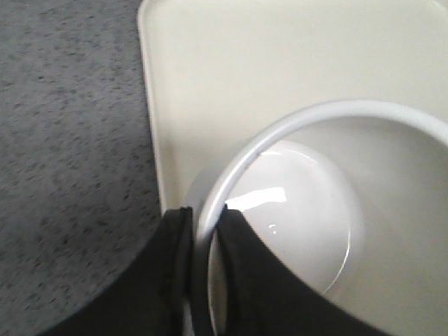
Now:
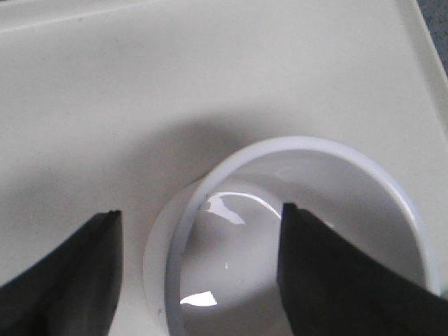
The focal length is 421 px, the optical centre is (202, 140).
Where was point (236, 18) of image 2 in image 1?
[347, 16]
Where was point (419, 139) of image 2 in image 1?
out of view
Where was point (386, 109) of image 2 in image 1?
[444, 88]
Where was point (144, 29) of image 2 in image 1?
[290, 13]
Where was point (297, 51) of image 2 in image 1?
[385, 41]
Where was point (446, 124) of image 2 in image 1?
out of view
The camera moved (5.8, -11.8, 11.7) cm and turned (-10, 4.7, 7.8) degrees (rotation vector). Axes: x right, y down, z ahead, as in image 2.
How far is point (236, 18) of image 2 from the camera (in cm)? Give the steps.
Same point in image 1: (347, 16)
Lens distortion: small
Without the rotation = (347, 16) rotated by (10, -4.7, -7.8) degrees = (295, -83)
Shift in y = -83 − 18 = -101 px
Pixels from centre = -83 − 140 = -223 px
Depth = (focal length × move down − pixels from centre × move ahead) ÷ shift = (421 × (-11.8) − (-223) × 11.7) ÷ (-101) = (-4967.8 − (-2609.1)) ÷ (-101) = -2358.7 ÷ (-101) = 23.4 cm
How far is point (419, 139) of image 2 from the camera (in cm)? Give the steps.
Same point in image 1: out of view, so can't triangulate
Depth ≈ 25.7 cm
